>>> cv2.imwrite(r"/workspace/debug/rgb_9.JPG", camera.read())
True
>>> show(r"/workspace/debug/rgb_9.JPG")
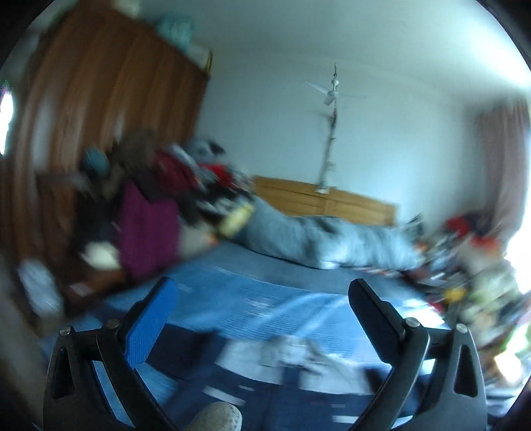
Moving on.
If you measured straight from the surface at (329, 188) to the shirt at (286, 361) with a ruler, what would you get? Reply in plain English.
approx 1.67 meters
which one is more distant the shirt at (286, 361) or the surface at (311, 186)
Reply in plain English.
Probably the surface at (311, 186).
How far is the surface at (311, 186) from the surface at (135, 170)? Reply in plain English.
About 1.54 meters apart.
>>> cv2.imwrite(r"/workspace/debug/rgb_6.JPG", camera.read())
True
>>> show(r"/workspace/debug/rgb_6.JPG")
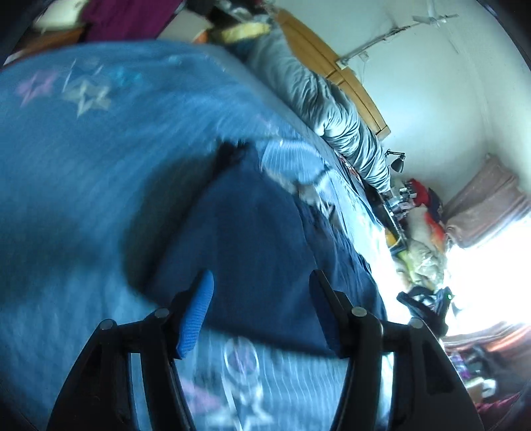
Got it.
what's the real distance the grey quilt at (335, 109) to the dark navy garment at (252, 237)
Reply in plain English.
Looks like 1.11 meters.
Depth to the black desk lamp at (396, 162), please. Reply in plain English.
Its depth is about 1.49 meters.
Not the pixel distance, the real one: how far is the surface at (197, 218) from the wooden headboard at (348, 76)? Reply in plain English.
Roughly 1.82 meters in a straight line.
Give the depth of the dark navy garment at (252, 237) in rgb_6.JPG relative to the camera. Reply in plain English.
The camera is 0.23 meters from the dark navy garment at (252, 237) in rgb_6.JPG.
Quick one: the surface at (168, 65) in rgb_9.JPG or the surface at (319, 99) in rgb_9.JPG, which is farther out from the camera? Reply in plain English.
Farther: the surface at (319, 99) in rgb_9.JPG
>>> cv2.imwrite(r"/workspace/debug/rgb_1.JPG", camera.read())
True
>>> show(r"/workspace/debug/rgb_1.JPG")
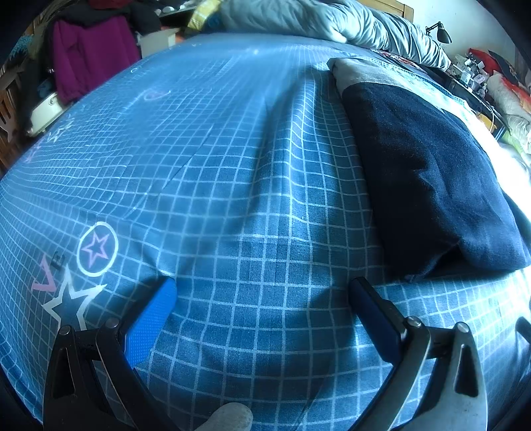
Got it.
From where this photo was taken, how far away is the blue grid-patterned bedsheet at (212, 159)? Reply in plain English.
About 0.15 meters from the camera.
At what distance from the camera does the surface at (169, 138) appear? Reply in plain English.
Approximately 0.17 meters.
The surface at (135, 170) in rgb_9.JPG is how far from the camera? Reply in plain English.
Close to 0.99 meters.
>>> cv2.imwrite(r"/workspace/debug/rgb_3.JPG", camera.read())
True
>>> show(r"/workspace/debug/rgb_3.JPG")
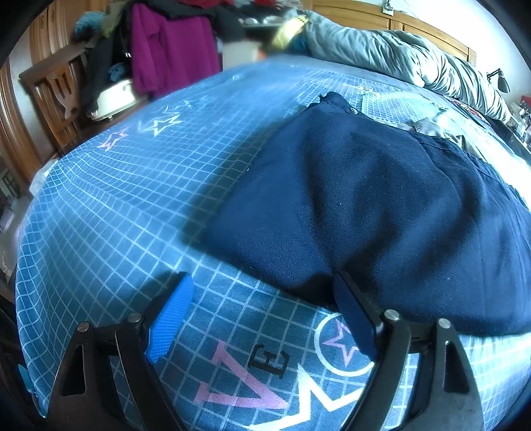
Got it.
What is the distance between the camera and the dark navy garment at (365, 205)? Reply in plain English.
Approximately 0.12 meters.
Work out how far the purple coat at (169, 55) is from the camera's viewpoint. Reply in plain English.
Estimated at 0.60 meters.
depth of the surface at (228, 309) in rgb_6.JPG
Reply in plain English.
It's 0.17 meters away.
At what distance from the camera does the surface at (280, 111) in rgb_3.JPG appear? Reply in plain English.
0.27 meters, roughly.
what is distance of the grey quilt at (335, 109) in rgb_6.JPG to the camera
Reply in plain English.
Close to 1.00 meters.
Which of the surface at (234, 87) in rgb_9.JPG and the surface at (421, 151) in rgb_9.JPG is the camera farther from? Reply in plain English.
It's the surface at (234, 87) in rgb_9.JPG.
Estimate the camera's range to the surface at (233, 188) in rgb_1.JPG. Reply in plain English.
Looks like 0.14 meters.
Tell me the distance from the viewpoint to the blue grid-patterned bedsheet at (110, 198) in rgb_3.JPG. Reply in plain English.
Approximately 0.17 meters.
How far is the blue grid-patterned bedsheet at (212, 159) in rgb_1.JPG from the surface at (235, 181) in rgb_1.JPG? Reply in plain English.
Close to 0.03 meters.
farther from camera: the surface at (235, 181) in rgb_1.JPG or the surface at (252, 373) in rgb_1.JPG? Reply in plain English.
The more distant is the surface at (235, 181) in rgb_1.JPG.
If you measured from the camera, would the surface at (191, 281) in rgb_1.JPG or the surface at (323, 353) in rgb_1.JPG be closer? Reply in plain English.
Pretty sure it's the surface at (323, 353) in rgb_1.JPG.
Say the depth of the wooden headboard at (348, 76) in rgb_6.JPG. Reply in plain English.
I'd say 1.29 meters.
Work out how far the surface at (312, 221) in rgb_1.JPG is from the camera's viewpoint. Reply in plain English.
It's roughly 0.13 meters from the lens.
